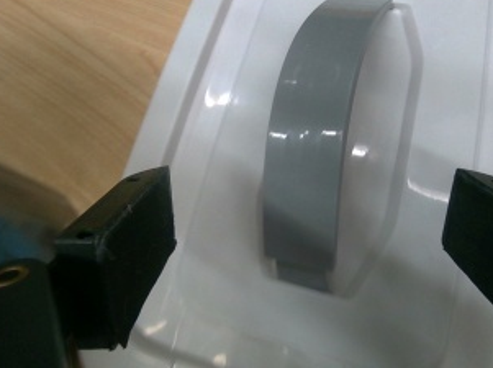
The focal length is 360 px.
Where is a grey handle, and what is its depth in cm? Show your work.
Pixel: (315, 90)
Opposite edges: (269, 125), (345, 142)
Size in the image = sqrt((345 - 269)^2 + (142 - 125)^2) = 78 px
Physical size ≈ 2.3 cm
Depth = focal length * physical size / size in the image = 360 * 2.3 / 78 = 10.6 cm
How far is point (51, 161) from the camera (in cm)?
17.1
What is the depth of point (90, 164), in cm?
16.7
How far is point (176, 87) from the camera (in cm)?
16.2
